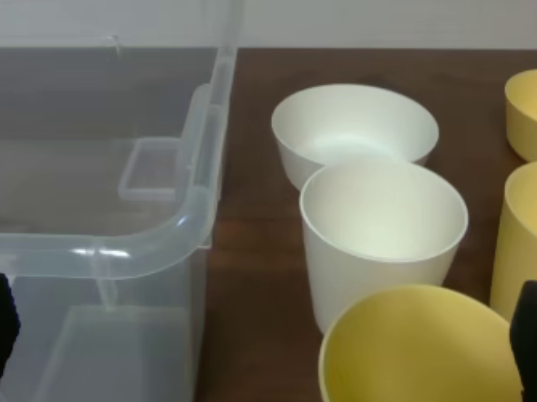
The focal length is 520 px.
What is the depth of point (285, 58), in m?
0.591
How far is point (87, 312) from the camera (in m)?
0.176
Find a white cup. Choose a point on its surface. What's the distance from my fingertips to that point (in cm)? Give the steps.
Where the fingertips would meet: pixel (254, 321), depth ≈ 9.5 cm
White cup: pixel (341, 123), depth ≈ 43.3 cm
Ahead = object depth - fingertip depth = 43.3 - 9.5 = 33.8 cm
Right of the fingertips ≈ 7.1 cm
Down from the fingertips ≈ -4.0 cm
Straight-line distance = sqrt(ahead^2 + right^2 + down^2) = sqrt(33.8^2 + 7.1^2 + (-4.0)^2) = 34.8 cm
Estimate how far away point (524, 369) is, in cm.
8.9
